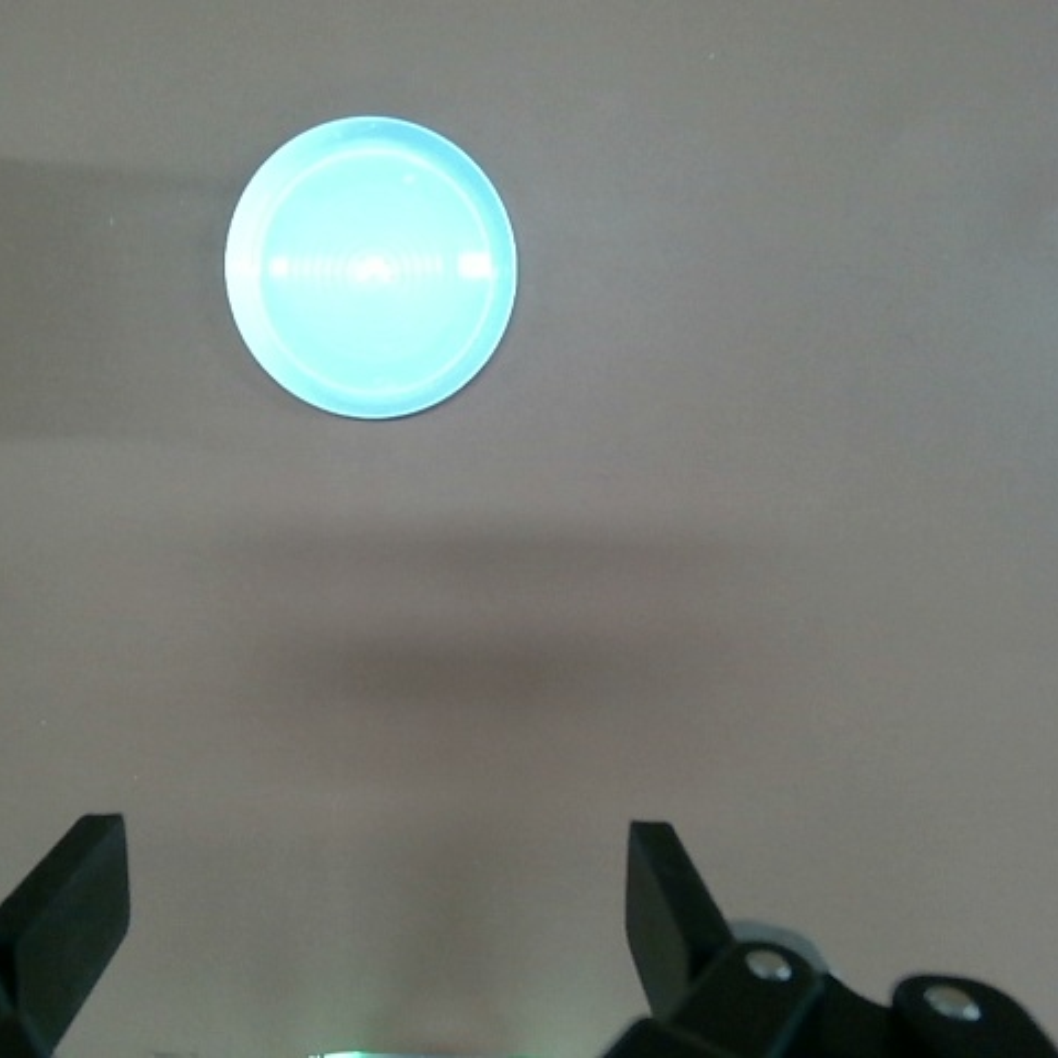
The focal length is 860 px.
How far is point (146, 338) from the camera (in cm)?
57.0
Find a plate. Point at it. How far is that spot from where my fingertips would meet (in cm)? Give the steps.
Where the fingertips would meet: pixel (385, 843), depth ≈ 16.4 cm
Plate: pixel (371, 243), depth ≈ 55.6 cm
Ahead = object depth − fingertip depth = 55.6 − 16.4 = 39.2 cm
Right of the fingertips ≈ -3.5 cm
Down from the fingertips ≈ -24.8 cm
Straight-line distance = √(ahead² + right² + down²) = √(39.2² + (-3.5)² + (-24.8)²) = 46.5 cm
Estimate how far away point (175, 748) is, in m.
0.619
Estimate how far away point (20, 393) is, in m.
0.578
